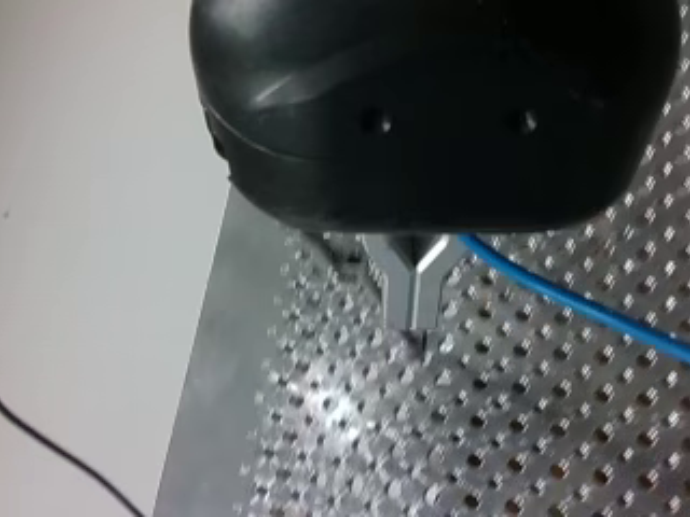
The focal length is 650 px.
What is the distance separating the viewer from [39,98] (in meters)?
1.555

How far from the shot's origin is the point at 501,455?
327 millimetres

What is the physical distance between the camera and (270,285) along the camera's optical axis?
0.400 meters

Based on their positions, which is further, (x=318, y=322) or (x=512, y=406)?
(x=318, y=322)

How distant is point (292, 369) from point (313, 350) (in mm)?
17

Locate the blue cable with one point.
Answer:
[641, 330]

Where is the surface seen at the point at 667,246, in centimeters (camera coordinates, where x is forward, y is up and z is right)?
(34.5, 0.6, 17.1)

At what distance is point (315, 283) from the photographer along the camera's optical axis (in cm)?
39.2

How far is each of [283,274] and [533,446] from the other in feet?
0.570

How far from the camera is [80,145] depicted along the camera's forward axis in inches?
57.47

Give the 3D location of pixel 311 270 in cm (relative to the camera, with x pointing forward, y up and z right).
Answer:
(39.7, -0.7, -2.0)

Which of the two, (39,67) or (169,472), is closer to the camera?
(169,472)

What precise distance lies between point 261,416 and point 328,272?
0.092 m

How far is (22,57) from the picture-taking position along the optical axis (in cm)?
162.7

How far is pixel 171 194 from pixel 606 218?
109.7 centimetres

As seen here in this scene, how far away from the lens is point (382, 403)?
0.353 meters

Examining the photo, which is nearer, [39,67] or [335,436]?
[335,436]

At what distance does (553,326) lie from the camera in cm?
34.4
